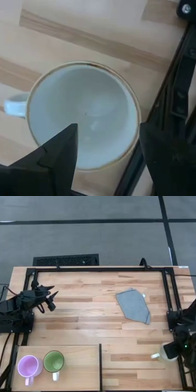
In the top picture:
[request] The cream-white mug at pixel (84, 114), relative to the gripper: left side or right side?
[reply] I'd say left.
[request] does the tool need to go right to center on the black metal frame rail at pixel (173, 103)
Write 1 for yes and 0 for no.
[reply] 1
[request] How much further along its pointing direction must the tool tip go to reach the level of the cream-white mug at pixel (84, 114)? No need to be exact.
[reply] 13 cm ahead.
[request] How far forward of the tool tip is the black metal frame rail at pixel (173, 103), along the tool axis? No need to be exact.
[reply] Around 8 cm forward.
